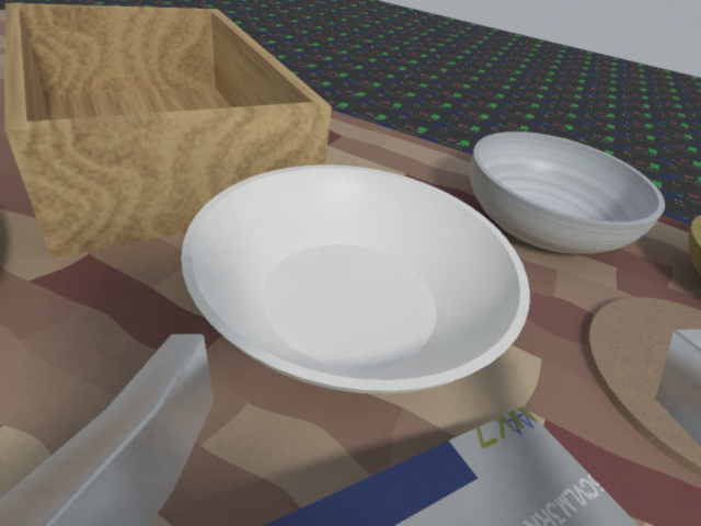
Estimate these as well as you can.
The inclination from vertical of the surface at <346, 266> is 90°.
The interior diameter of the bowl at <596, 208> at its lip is 3.6 in.
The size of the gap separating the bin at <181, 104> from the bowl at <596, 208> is 3.1 in.
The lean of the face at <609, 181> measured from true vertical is 18°.
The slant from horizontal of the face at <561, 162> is 69°.
